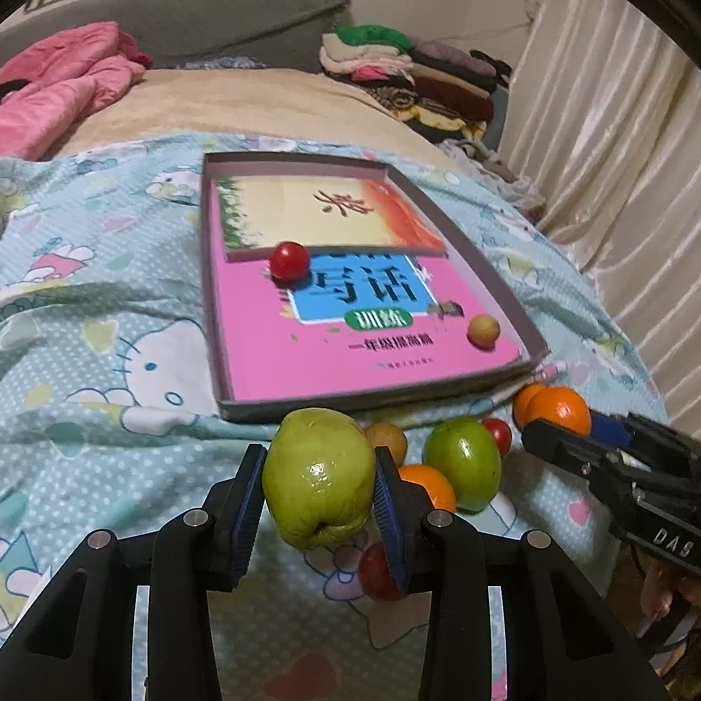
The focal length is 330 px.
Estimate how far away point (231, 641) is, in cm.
10.4
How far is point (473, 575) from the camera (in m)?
0.056
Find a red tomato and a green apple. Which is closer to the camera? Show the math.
Red tomato: pixel (500, 432), depth ≈ 18.2 cm
Green apple: pixel (321, 463), depth ≈ 9.7 cm
Comparison: 9.7 < 18.2
Closer to the camera: green apple
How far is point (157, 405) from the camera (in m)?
0.160
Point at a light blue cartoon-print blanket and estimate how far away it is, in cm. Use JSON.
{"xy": [111, 383], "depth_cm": 16.2}
